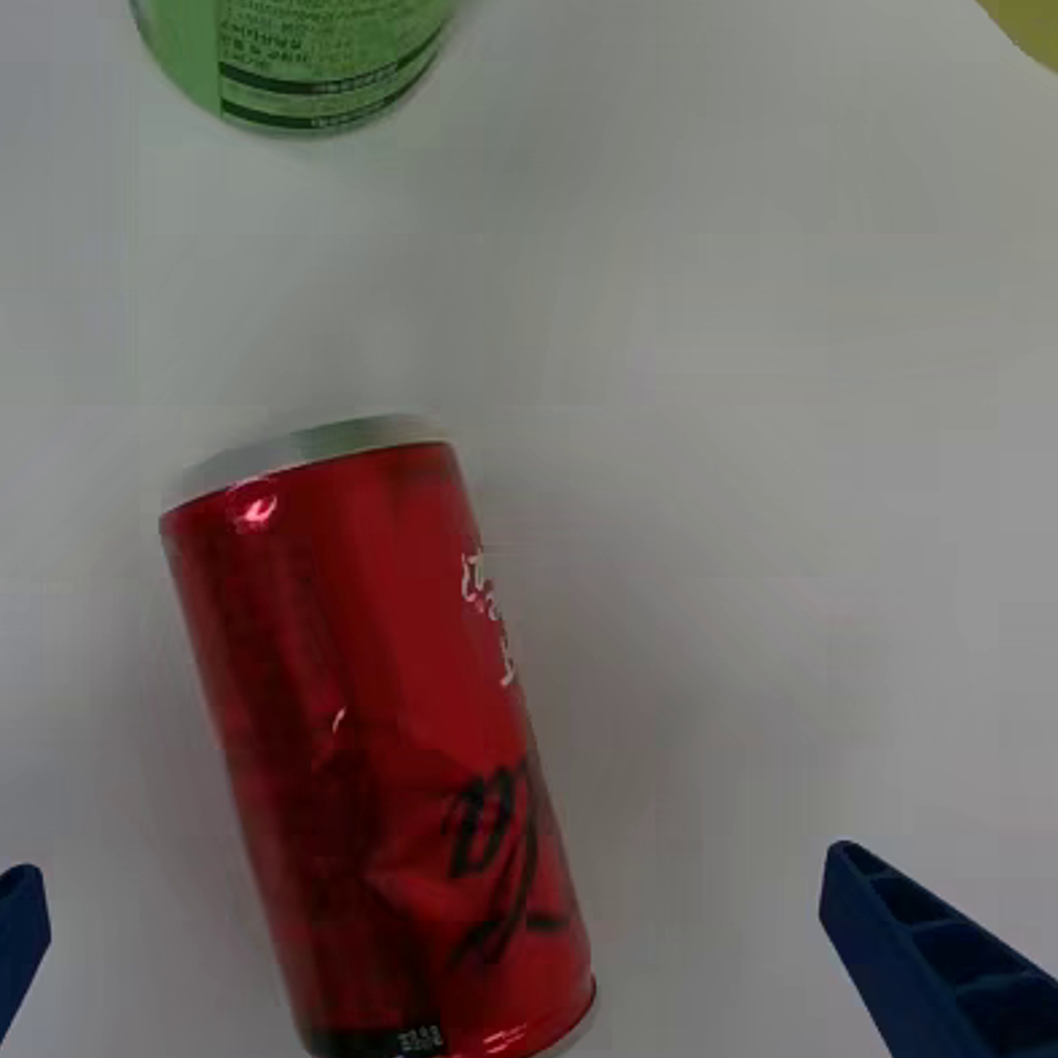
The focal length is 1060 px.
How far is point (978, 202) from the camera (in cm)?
24.6
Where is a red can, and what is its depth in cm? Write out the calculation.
Location: (385, 758)
Edge pixels: (236, 801), (528, 722)
Size in the image = sqrt((528 - 236)^2 + (801 - 722)^2) = 302 px
True size: about 5.0 cm
Distance from the camera = focal length * true size / size in the image = 1060 * 5.0 / 302 = 17.5 cm
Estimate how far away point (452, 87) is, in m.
0.223
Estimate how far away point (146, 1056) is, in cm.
20.0
